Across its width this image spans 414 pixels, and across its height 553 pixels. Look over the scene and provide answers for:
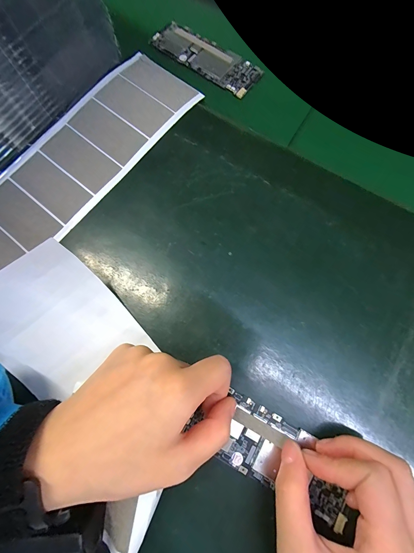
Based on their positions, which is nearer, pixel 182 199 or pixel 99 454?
pixel 99 454

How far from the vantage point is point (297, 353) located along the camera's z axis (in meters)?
0.207

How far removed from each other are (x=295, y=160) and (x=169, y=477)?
260mm

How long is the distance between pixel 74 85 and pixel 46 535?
33.8 cm

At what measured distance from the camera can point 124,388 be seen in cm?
14.9

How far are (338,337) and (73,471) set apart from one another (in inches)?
7.59

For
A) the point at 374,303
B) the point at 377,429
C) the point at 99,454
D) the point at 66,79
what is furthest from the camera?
the point at 66,79

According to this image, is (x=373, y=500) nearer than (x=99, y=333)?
Yes

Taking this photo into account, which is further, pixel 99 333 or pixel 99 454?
pixel 99 333

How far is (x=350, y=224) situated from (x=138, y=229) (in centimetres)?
18.6

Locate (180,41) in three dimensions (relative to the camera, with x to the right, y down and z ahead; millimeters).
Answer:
(-28, -253, 287)

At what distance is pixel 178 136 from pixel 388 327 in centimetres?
24.5

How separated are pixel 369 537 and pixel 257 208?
0.218m

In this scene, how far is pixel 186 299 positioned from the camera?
216 mm

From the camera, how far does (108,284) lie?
21.9cm

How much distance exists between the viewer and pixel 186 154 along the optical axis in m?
0.249

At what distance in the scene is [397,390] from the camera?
198mm

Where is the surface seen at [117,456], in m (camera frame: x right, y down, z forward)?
(-0.046, 0.091, 0.136)

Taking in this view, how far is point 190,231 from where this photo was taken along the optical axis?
0.758 feet

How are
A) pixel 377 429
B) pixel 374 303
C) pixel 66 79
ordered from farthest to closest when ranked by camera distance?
pixel 66 79 > pixel 374 303 > pixel 377 429

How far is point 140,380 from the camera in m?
0.150

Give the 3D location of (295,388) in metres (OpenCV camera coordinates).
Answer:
(0.066, 0.084, 0.200)

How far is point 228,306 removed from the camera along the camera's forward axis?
215mm
